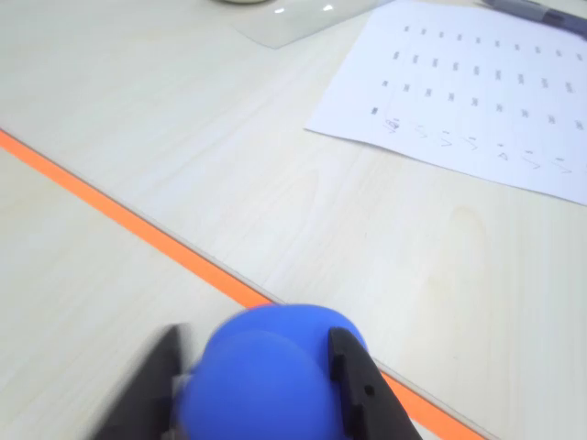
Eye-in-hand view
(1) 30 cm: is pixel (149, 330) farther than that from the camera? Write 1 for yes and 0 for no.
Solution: 0
